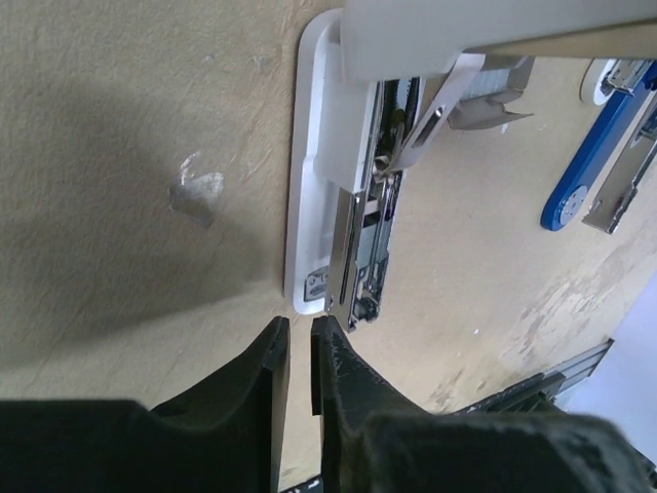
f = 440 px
Measured from the camera, the farther of the blue stapler located at x=607, y=128 and pixel x=614, y=286 is pixel x=614, y=286.
The camera is separated from pixel x=228, y=137 by 12 cm.
In this image, the depth of pixel x=187, y=93 is roughly 11 cm.
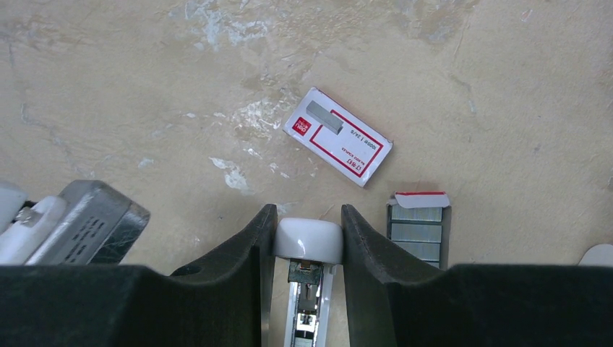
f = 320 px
Measured from the camera, the farther of pixel x=486, y=118 and the grey perforated metal block located at x=90, y=220 is pixel x=486, y=118.
The camera is separated from the staples located at x=418, y=233 by 22 cm.
In this image, the depth of the red-and-white staple box located at x=338, y=135 is roughly 21 cm.
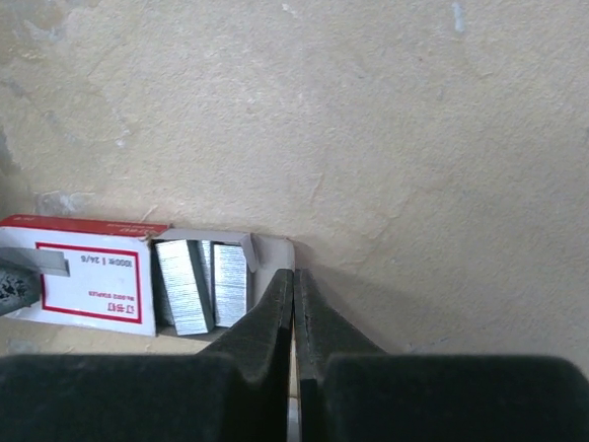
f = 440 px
Measured from the camera, the farther of pixel x=324, y=310 and the pale-grey inner tray located at x=268, y=247 is the pale-grey inner tray located at x=268, y=247.
The camera is separated from pixel x=518, y=201 by 14 cm.
In this image, the depth of pixel x=141, y=95 is roughly 16 cm.
